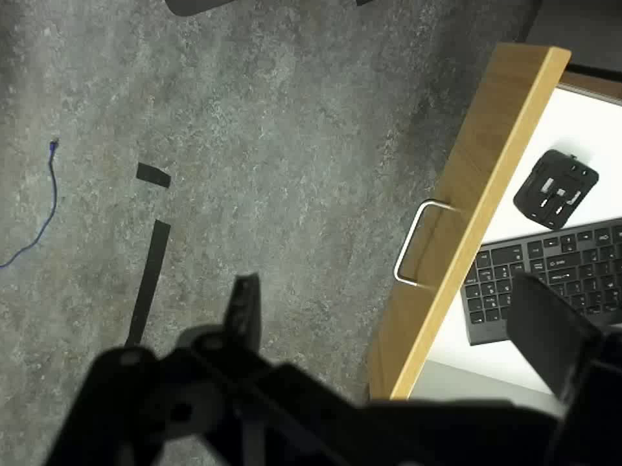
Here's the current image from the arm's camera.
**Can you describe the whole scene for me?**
A camera looks down on a mottled grey floor with strips of black tape and a blue cable on the left. On the right is an open drawer with a wooden front and a metal handle, holding a black keyboard and a black plug adapter. Dark, blurry gripper parts fill the bottom of the view.

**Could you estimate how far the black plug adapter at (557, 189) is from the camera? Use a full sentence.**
The black plug adapter at (557, 189) is at a depth of 0.52 metres.

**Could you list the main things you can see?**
Drawer, keyboard, black adapter, blue cable, black tape, gripper, floor

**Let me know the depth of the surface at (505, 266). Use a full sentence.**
Seen from the camera, the surface at (505, 266) lies at a depth of 0.58 metres.

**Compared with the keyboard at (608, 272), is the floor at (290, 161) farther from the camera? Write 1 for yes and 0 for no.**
1

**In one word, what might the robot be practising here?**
Drawer-opening

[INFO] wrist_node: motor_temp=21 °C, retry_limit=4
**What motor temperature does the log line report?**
21 °C

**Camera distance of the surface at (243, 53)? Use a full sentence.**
From the viewpoint of this photo, the surface at (243, 53) is 1.21 metres away.

